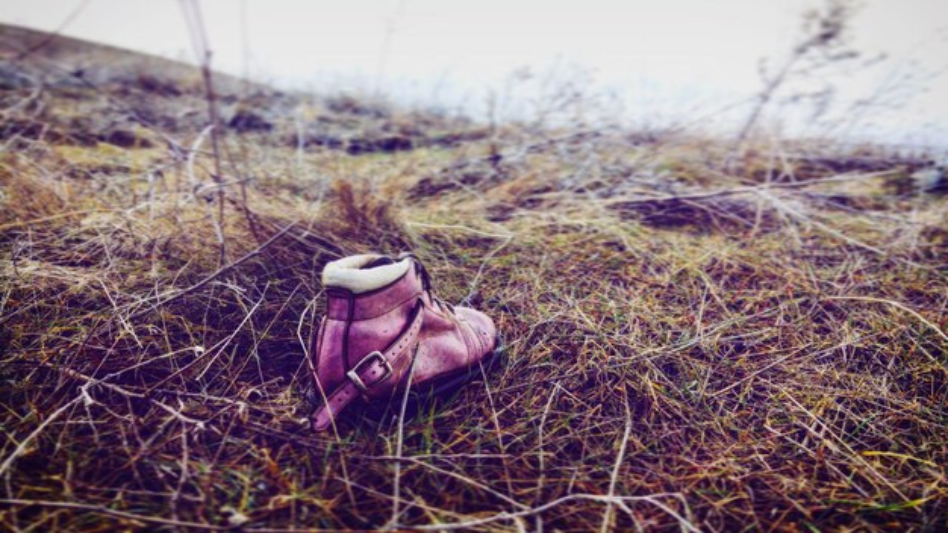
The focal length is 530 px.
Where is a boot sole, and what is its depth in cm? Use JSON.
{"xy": [435, 388], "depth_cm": 43.8}
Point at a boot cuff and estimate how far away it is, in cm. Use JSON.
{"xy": [362, 276], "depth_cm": 38.7}
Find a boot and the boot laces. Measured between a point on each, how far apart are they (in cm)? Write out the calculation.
Boot: pixel (391, 335), depth: about 41.1 cm
Boot laces: pixel (427, 283), depth: about 45.2 cm
Gap in the image plane: about 4.6 cm
Depth gap = 45.2 - 41.1 = 4.1 cm
Distance = sqrt(gap in the image plane^2 + depth gap^2) = sqrt(4.6^2 + 4.1^2) = 6.2 cm
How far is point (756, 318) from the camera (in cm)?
54.9
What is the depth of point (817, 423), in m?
0.43
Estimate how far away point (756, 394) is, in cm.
46.1
